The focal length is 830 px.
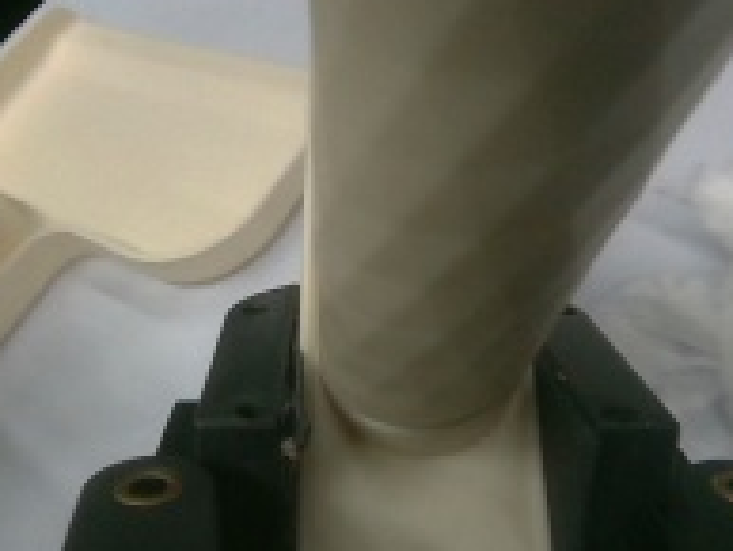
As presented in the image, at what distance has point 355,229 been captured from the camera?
61 millimetres

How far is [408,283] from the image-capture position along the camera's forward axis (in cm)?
6.4

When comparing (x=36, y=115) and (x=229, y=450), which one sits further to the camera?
(x=36, y=115)

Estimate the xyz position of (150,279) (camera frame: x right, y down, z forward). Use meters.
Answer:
(-0.075, 0.001, 0.281)

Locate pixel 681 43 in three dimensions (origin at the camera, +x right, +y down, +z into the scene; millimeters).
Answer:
(16, -12, 44)

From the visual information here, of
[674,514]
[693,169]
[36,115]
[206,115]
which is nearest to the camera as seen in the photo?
[674,514]

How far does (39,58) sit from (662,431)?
14.13 inches

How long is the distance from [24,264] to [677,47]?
27.4 centimetres

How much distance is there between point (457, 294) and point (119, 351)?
0.222 meters

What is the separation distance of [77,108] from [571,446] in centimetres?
31.4

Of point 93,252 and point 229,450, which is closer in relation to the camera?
point 229,450

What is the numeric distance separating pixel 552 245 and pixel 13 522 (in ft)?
0.758

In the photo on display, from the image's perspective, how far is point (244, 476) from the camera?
0.257ft

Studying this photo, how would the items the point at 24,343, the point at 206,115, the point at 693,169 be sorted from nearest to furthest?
the point at 693,169
the point at 24,343
the point at 206,115

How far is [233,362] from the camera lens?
0.090 meters

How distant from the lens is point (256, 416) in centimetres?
8.1

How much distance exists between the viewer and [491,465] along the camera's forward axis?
87 mm

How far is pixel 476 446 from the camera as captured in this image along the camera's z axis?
8.8 cm

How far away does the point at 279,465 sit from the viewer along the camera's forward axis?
3.07 inches

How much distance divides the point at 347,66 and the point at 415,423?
45mm

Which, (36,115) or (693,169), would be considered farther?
(36,115)

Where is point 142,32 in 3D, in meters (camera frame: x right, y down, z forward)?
(-0.100, -0.108, 0.366)

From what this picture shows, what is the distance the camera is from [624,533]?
7.9 cm
